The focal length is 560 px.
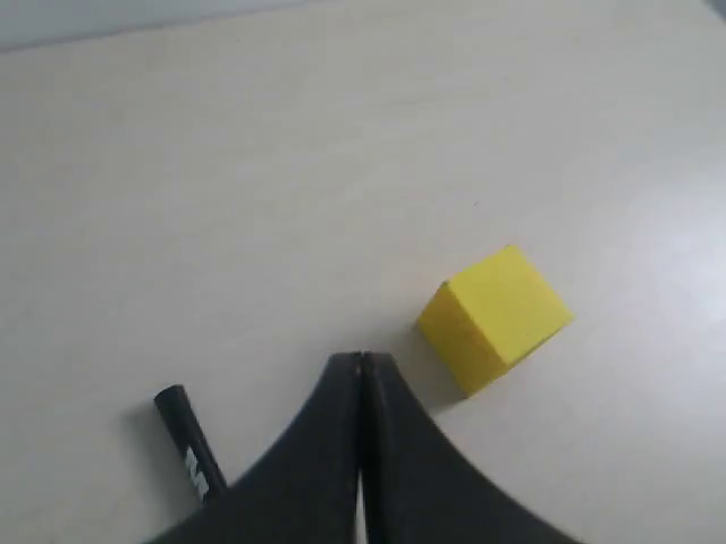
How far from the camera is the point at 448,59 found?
0.543 meters

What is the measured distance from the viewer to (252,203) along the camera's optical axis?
1.335ft

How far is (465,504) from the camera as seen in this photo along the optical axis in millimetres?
66

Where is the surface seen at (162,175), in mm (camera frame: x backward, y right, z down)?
(-405, -143, -52)

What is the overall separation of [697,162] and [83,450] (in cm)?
55.4

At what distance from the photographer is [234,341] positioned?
1.142ft

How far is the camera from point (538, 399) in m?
0.368

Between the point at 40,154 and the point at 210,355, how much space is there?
0.193 m

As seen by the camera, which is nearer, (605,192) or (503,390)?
(503,390)

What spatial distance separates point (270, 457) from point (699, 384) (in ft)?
1.354

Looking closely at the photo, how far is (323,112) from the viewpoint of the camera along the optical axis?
472 millimetres

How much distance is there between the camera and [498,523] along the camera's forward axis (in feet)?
0.205

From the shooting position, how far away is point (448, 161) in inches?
18.49

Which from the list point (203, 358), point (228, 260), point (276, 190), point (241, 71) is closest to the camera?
point (203, 358)

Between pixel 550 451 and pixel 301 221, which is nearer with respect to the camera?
pixel 550 451

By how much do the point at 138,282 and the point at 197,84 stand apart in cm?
18.7

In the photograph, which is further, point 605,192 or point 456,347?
point 605,192

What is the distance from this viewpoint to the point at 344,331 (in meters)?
0.367

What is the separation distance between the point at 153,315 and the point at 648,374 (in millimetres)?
336

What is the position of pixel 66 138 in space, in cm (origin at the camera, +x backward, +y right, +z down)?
(-40.5, -21.2, -7.8)

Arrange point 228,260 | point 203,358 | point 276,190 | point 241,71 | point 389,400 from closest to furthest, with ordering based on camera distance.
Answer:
point 389,400, point 203,358, point 228,260, point 276,190, point 241,71

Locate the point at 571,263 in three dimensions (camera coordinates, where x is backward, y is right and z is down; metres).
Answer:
(-0.436, 0.164, 0.013)
